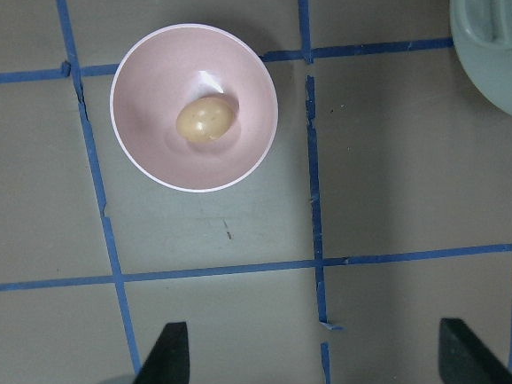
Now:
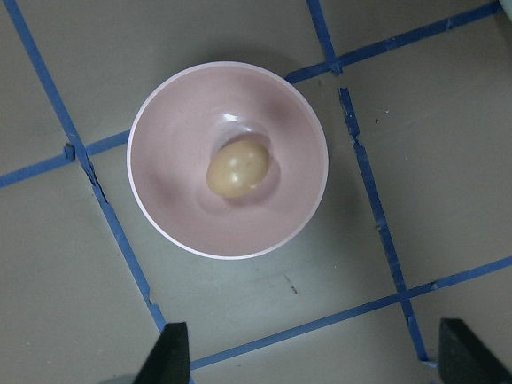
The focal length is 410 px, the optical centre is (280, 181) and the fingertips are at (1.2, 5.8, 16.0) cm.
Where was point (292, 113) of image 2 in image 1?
[259, 85]
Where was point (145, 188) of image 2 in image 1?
[122, 116]
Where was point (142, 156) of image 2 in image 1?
[125, 88]
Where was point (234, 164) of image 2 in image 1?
[201, 115]
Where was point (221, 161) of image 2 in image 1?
[192, 110]
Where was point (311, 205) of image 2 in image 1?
[255, 162]
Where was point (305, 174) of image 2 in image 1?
[258, 138]
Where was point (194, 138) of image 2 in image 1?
[174, 85]
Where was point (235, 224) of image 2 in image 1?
[191, 165]
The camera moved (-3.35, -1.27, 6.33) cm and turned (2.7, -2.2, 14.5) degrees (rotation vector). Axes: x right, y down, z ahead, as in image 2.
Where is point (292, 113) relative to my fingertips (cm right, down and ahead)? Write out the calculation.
Same point in image 1: (259, 85)
Lens distortion: small
With the camera's turn undone = (259, 85) rotated by (-2.7, 2.2, -14.5) degrees = (254, 111)
Shift in x = 254 − 292 = -38 px
Pixels from centre = 254 − 280 = -26 px
Depth = (focal length × move right − pixels from centre × move ahead) ÷ shift = (410 × (-3.35) − (-26) × 6.33) ÷ (-38) = (-1373.5 − (-164.58)) ÷ (-38) = -1208.92 ÷ (-38) = 31.8 cm
Right of the camera = (x − centre x) × depth ÷ focal length = (292 − 280) × 31.8 ÷ 410 = 0.9 cm
Down from the camera = (y − centre y) × depth ÷ focal length = (113 − 181) × 31.8 ÷ 410 = -5.3 cm
Offset = (right, down, depth) − fingertips = (0.9, -5.3, 31.8) − (1.2, 5.8, 16.0) = (-0.3, -11.1, 15.8) cm
Between the fingers? no
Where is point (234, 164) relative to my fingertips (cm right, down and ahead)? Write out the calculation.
Same point in image 1: (201, 115)
Lens distortion: small
With the camera's turn undone = (201, 115) rotated by (-2.7, 2.2, -14.5) degrees = (206, 154)
Shift in x = 206 − 234 = -28 px
Pixels from centre = 206 − 280 = -74 px
Depth = (focal length × move right − pixels from centre × move ahead) ÷ shift = (410 × (-3.35) − (-74) × 6.33) ÷ (-28) = (-1373.5 − (-468.42)) ÷ (-28) = -905.08 ÷ (-28) = 32.3 cm
Right of the camera = (x − centre x) × depth ÷ focal length = (234 − 280) × 32.3 ÷ 410 = -3.6 cm
Down from the camera = (y − centre y) × depth ÷ focal length = (164 − 181) × 32.3 ÷ 410 = -1.3 cm
Offset = (right, down, depth) − fingertips = (-3.6, -1.3, 32.3) − (1.2, 5.8, 16.0) = (-4.8, -7.1, 16.3) cm
Between the fingers? no
